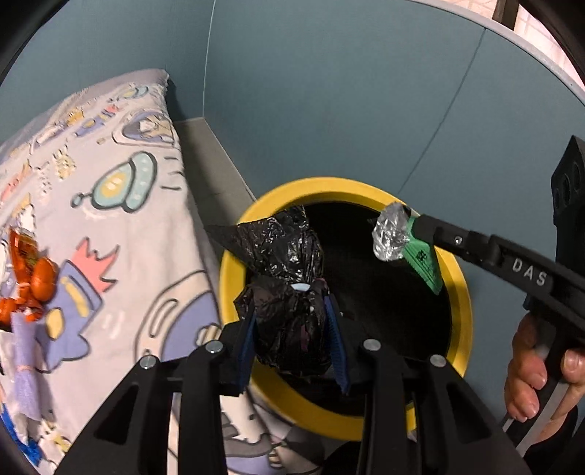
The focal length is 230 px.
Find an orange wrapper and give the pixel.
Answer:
(33, 278)

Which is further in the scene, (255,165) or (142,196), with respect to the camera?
(255,165)

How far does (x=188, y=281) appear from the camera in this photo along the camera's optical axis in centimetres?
22.3

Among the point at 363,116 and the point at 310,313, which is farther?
the point at 363,116

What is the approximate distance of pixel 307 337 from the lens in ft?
0.331

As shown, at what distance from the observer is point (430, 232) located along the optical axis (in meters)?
0.138

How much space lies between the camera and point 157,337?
17.6 cm

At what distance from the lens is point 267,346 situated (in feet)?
0.337

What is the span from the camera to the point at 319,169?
0.553m

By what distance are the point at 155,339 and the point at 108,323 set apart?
6.3cm

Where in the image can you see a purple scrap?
[26, 365]

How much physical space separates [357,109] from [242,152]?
0.692 metres

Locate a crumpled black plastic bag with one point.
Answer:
(289, 274)

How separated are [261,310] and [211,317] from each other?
0.417ft

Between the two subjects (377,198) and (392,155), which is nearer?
(377,198)

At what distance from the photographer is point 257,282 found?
0.116m

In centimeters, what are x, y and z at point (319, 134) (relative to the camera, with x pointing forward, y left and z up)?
(50.5, -6.6, 28.3)

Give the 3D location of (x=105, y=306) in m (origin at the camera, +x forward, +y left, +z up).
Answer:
(0.177, 0.205, -0.063)

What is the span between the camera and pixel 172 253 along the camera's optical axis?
0.771 ft

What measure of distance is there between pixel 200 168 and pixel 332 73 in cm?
86.0

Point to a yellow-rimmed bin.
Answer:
[234,263]
